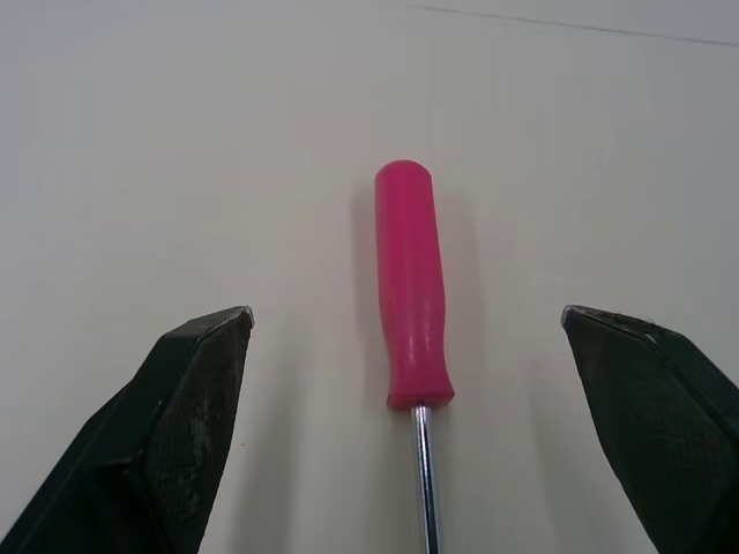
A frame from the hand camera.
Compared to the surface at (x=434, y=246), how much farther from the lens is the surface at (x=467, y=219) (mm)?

About 32 millimetres.

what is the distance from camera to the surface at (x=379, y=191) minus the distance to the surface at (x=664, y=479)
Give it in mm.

About 94 millimetres.

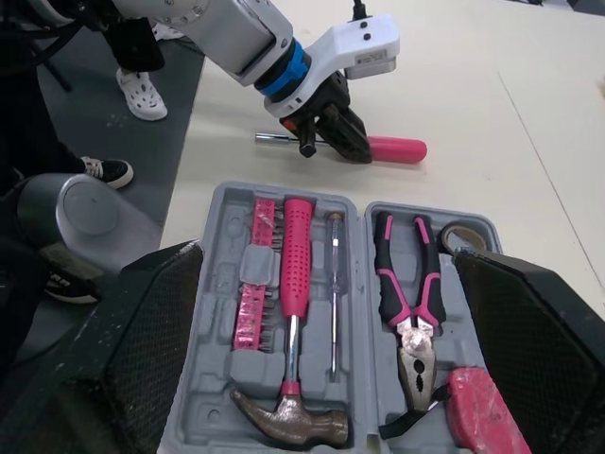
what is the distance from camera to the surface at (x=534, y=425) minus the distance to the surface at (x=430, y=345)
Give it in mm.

About -189 millimetres.

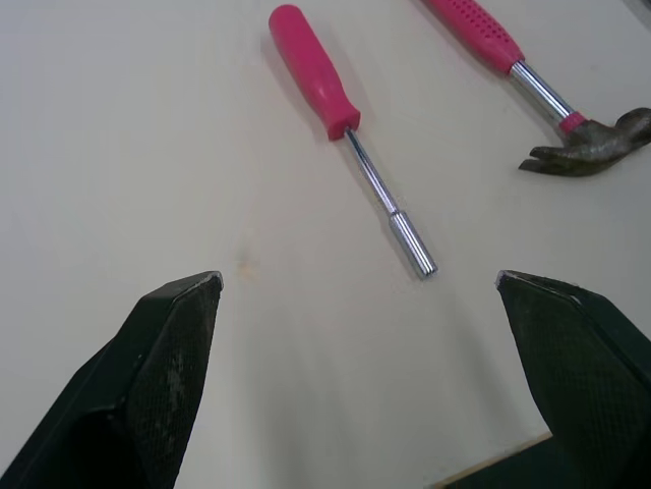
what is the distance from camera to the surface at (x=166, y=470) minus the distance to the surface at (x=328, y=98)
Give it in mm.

About -136 millimetres.

